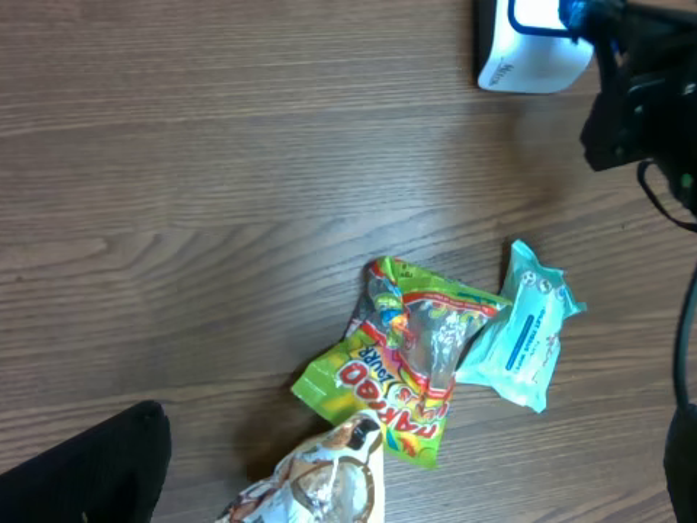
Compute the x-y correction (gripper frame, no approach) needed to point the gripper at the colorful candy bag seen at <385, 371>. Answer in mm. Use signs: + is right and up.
[-21, -165]
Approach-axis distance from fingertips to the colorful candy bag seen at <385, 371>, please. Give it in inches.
8.8
